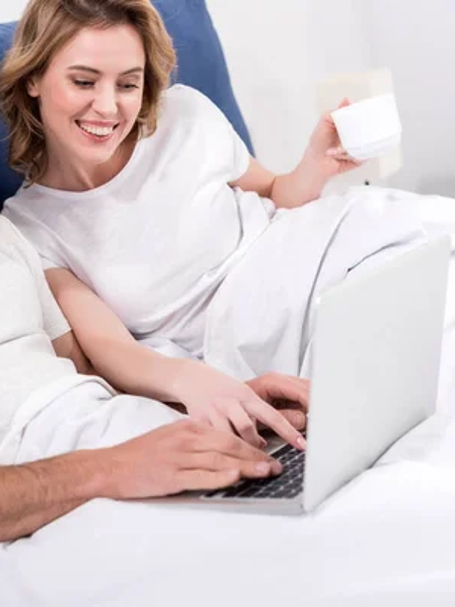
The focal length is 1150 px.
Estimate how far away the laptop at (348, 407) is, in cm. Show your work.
Endpoints: (446, 238), (240, 512)
Real size ≈ 35.2 cm
Size in pixels = sqrt((446 - 240)^2 + (512 - 238)^2) = 343 px
Distance = focal length * real size / size in pixels = 1150 * 35.2 / 343 = 118.0 cm
